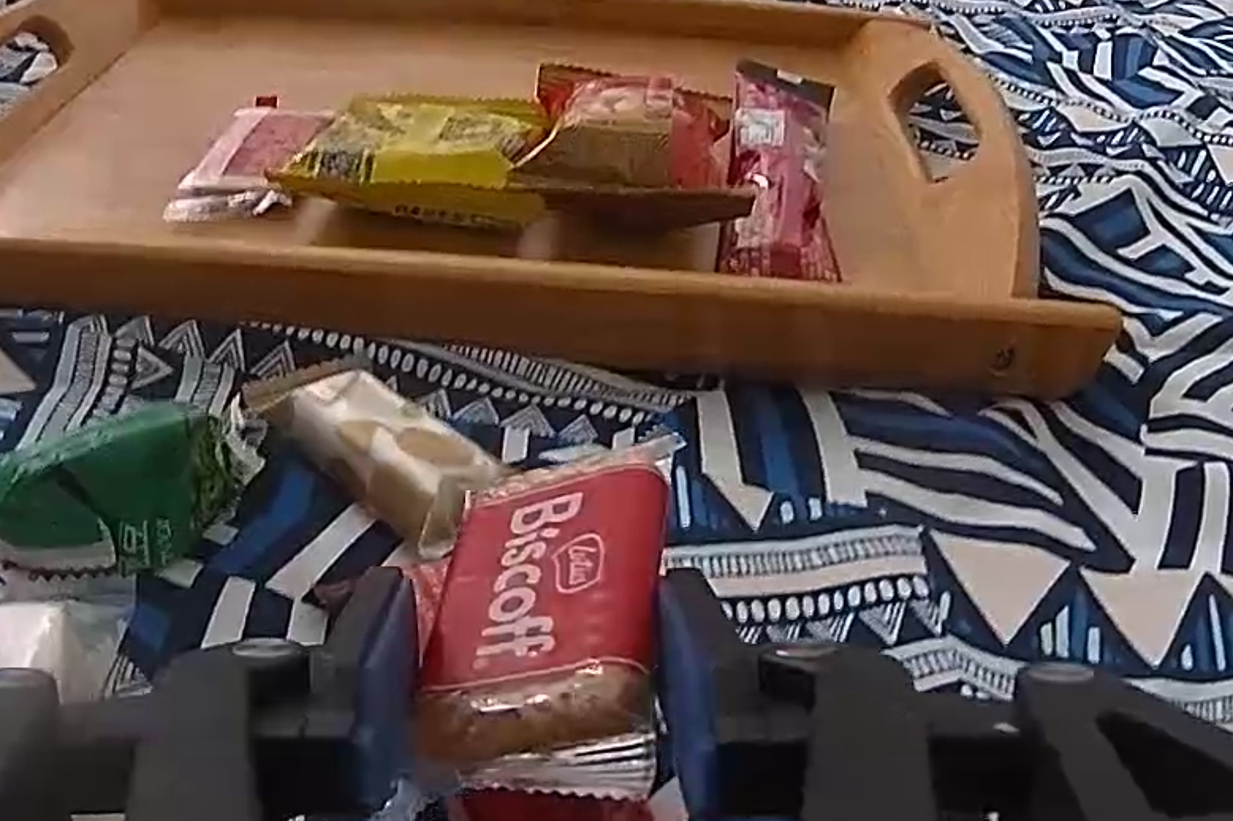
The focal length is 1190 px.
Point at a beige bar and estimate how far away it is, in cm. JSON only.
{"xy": [393, 457], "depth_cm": 23.8}
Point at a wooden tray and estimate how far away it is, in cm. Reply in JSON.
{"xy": [45, 252], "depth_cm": 29.1}
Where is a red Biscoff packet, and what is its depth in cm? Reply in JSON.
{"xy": [543, 600], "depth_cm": 13.5}
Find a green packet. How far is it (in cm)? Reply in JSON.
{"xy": [108, 481], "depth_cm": 22.0}
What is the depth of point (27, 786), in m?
0.07
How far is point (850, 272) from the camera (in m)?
0.32
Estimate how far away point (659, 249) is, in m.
0.33
